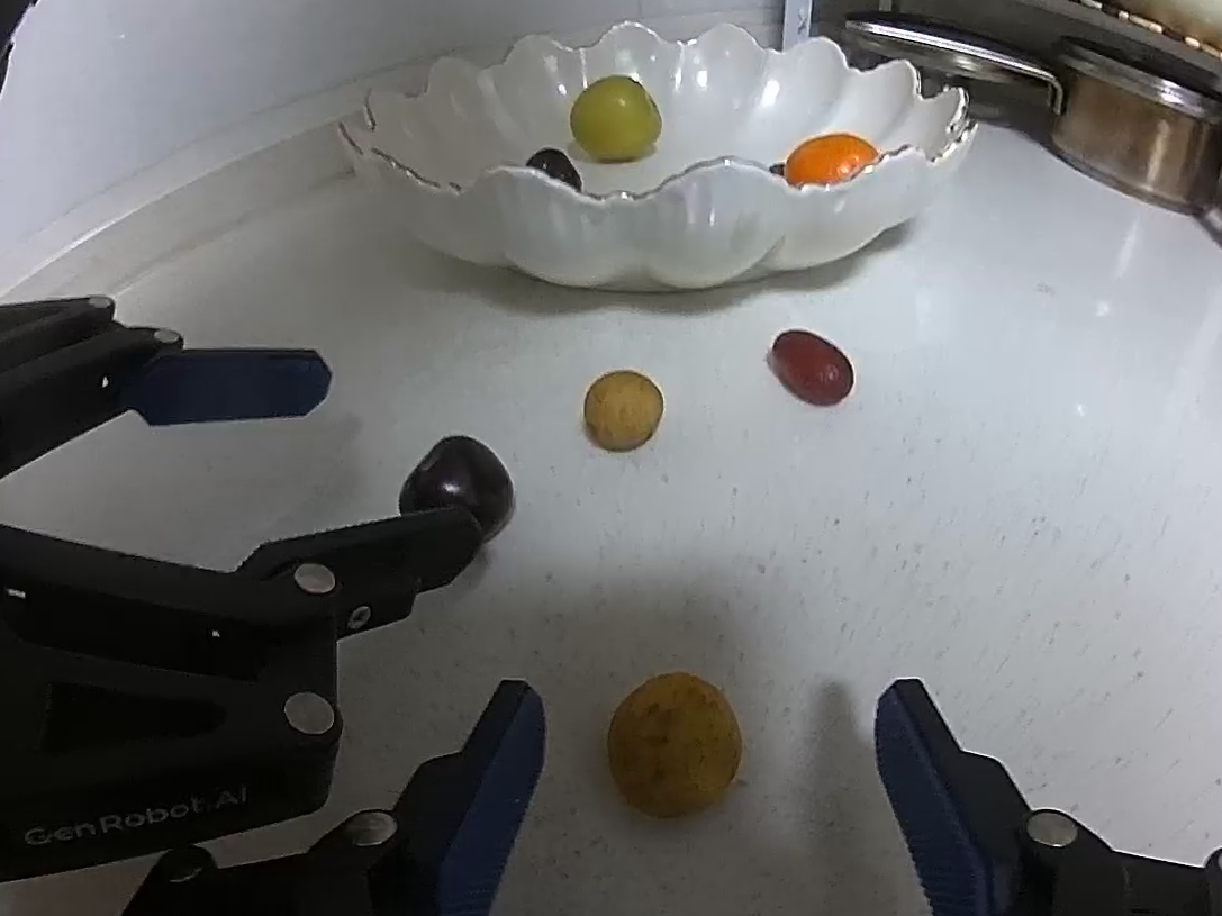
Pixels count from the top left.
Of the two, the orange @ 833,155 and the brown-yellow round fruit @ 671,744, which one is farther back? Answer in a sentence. The orange is deeper.
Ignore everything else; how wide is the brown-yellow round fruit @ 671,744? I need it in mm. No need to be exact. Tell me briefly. 25 mm wide.
